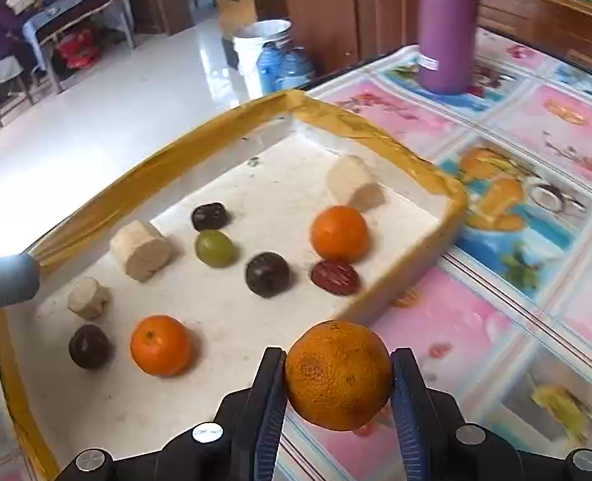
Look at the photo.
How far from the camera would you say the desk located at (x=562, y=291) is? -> Roughly 20.8 cm from the viewpoint.
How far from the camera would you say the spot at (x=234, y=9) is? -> Roughly 198.4 cm from the viewpoint.
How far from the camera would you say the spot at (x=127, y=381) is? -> Roughly 21.4 cm from the viewpoint.
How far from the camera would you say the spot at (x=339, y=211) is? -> Roughly 23.5 cm from the viewpoint.
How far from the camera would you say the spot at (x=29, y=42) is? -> Roughly 248.8 cm from the viewpoint.
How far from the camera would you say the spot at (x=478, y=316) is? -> Roughly 20.9 cm from the viewpoint.
